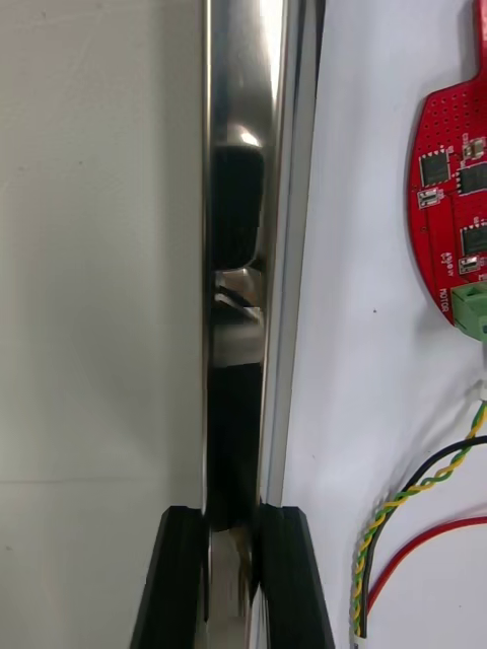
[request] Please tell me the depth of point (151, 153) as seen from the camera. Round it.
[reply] around 8 cm
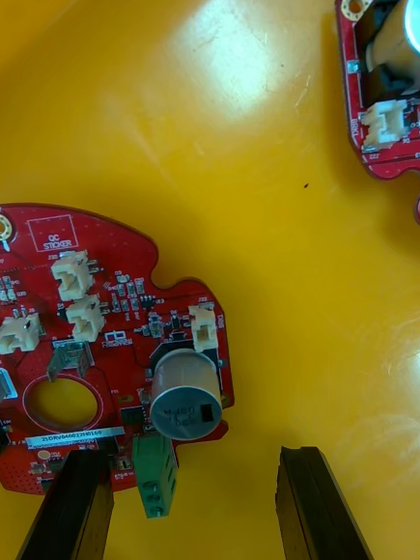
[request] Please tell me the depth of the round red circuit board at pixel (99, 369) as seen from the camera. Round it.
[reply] around 10 cm
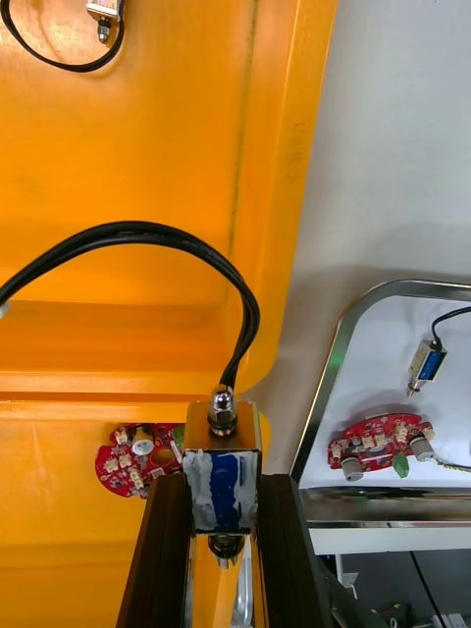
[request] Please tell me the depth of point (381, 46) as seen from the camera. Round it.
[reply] around 20 cm
